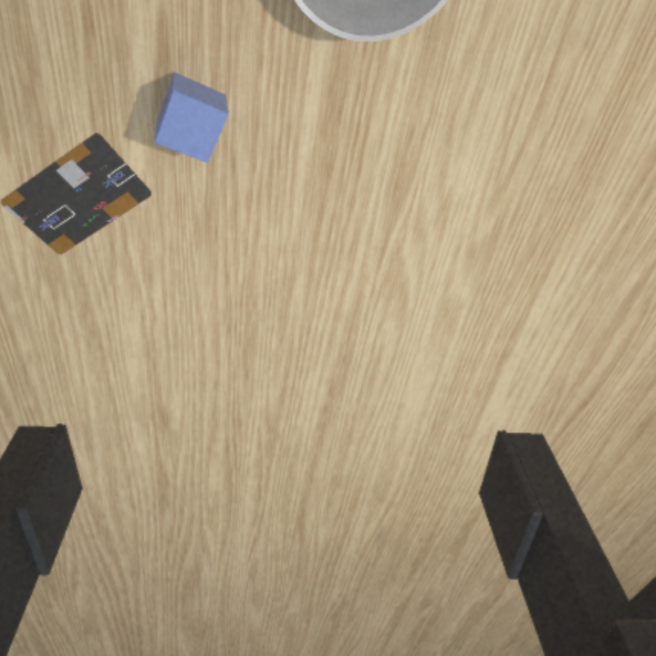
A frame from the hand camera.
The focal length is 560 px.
Distance from the spot at (457,363) to the card at pixel (77,194)? A rough figure will do.
Answer: Roughly 38 centimetres.
Depth to the cube at pixel (191,118), please. A rough figure will do.
Answer: The depth is 32 centimetres.
Depth ordering question: the spot at (477,644) in front of the card at pixel (77,194) relative to the camera? Answer yes or no.
Answer: no
delta depth the spot at (260,485) vs the spot at (51,343)? A rough figure will do.
Answer: It's 19 centimetres deeper.
Any idea how far the cube at pixel (191,118) is from the spot at (617,543)? A rough figure will do.
Answer: roughly 93 centimetres
Is it the spot at (617,543) or the spot at (328,422) that's farther from the camera?
Answer: The spot at (617,543).
Please tell me whether the spot at (457,363) or the spot at (149,90) is farther from the camera.
Answer: The spot at (457,363) is more distant.
